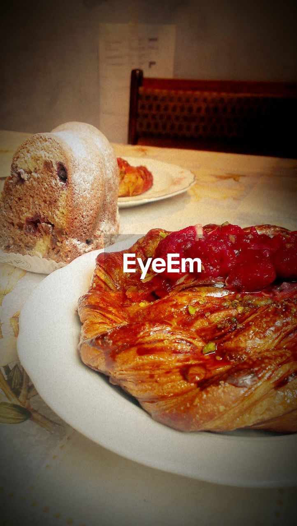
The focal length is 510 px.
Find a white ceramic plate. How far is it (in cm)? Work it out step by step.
Position in the image: (161, 182)
Edge pixels: (118, 197), (191, 172)
Apparent size = sqrt((191 - 118)^2 + (197 - 172)^2) = 77 px
Actual size: about 13.4 cm
Depth = focal length * actual size / apparent size = 510 * 13.4 / 77 = 88.8 cm
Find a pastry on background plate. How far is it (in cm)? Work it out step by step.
Position in the image: (133, 178)
Edge pixels: (117, 159), (145, 191)
Apparent size = sqrt((145 - 117)^2 + (191 - 159)^2) = 43 px
Actual size: about 7.0 cm
Depth = focal length * actual size / apparent size = 510 * 7.0 / 43 = 83.0 cm
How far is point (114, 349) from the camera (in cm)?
45.4
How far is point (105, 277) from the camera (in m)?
0.549
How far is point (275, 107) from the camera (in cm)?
126.3
